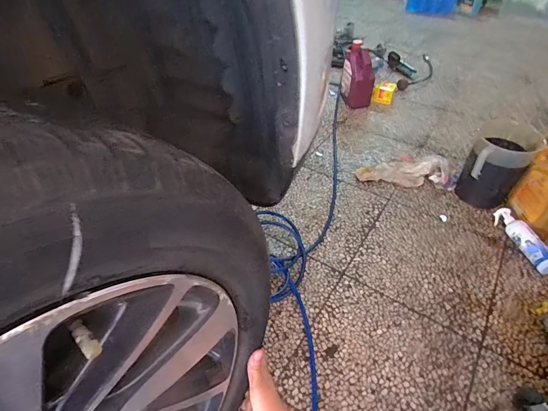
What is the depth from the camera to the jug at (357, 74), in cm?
166.3
